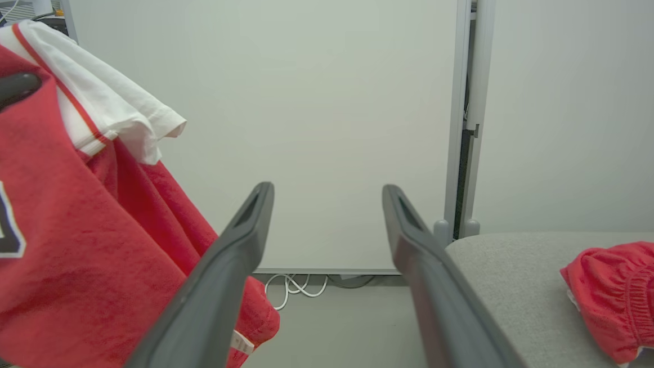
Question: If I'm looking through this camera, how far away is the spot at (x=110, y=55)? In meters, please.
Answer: 0.703 m

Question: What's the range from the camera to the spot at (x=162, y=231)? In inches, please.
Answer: 7.6 in

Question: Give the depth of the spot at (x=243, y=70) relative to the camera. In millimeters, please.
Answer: 681 mm

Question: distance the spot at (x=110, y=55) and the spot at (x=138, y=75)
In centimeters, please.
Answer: 9.1 cm

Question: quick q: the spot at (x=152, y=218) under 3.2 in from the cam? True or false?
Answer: False

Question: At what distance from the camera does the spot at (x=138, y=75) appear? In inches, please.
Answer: 28.0 in

